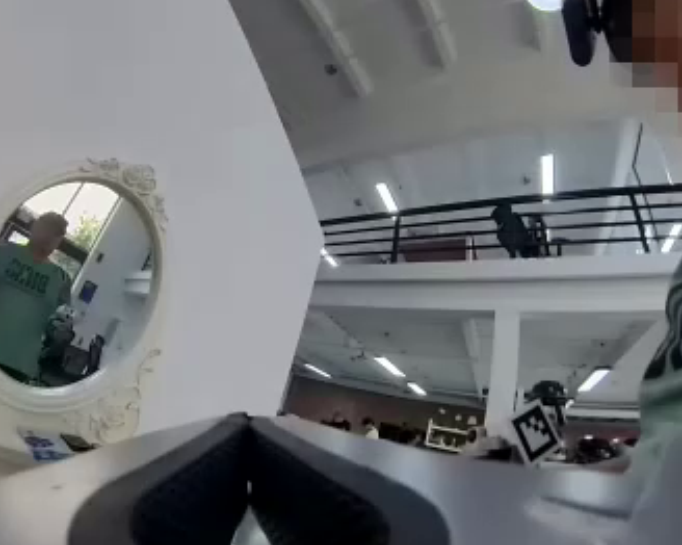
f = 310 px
- How far into the scene is point (171, 136), counting from the camera? A rough figure will do.
- 86 cm
- How far into the scene is point (421, 315), counting from the camera? A rough figure will do.
- 376 cm
- How far into the scene is point (215, 329), counting from the camera? A rough figure will do.
- 103 cm
- How far into the scene is point (63, 26), counting from the camera? A rough figure will do.
- 50 cm
- How far into the scene is point (235, 202), counting from the camera? A rough figure will do.
- 114 cm
